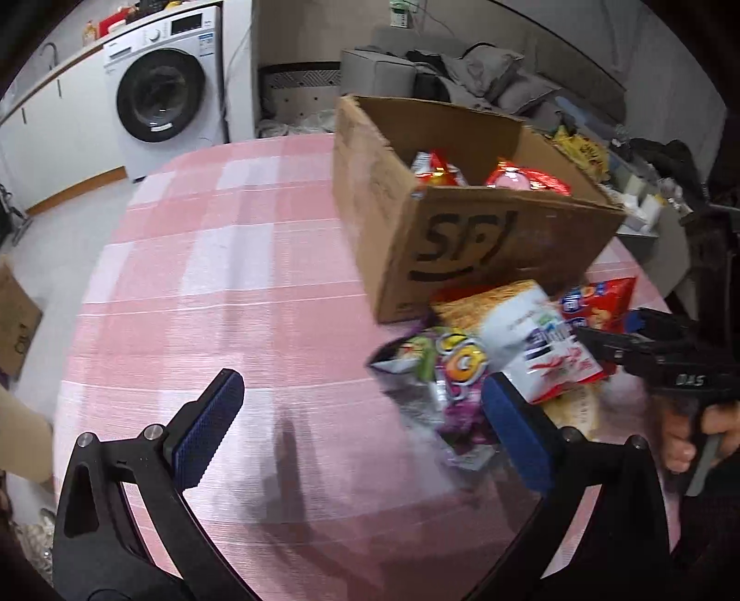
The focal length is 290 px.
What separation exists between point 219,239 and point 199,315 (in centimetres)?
8.9

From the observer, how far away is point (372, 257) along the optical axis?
19.5 centimetres

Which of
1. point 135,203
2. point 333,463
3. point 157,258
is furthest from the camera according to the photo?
point 135,203

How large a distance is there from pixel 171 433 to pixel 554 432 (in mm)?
115

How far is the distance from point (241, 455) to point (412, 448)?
0.101m

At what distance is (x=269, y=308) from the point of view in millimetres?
206

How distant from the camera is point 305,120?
2.217 m

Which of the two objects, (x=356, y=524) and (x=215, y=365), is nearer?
(x=356, y=524)

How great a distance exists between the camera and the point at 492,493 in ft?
0.419

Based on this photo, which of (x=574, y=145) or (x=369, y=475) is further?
(x=574, y=145)

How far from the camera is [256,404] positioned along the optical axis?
0.515ft

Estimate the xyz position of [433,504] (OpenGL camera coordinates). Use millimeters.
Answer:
(40, -121, -124)

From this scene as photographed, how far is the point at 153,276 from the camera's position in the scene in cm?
21.5

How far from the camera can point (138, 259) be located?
0.227 m

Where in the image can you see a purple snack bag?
[440, 375]

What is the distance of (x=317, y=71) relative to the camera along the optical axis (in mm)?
1995

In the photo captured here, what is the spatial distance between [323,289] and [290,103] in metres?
2.678

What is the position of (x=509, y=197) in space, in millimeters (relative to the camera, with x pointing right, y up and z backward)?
(79, 50, -132)

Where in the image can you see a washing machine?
(162,93)
